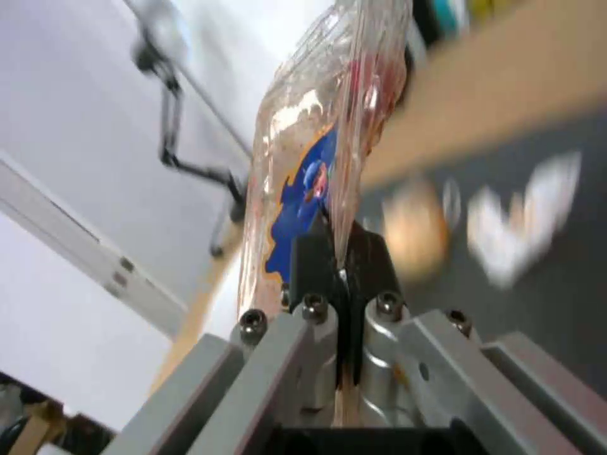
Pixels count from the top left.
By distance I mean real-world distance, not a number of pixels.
pixel (492,299) to pixel (459,195) dist:
12.4 centimetres
estimated depth of pixel (542,148):
34.3 centimetres
depth reading for pixel (280,36):
77.7 centimetres
pixel (253,35) distance from viewpoint:
80.8 centimetres
depth reading for pixel (435,229):
34.5 centimetres
closest to lens, pixel (492,299) or pixel (339,218):
pixel (339,218)
lens-to-pixel (459,195) distance:
39.2 centimetres
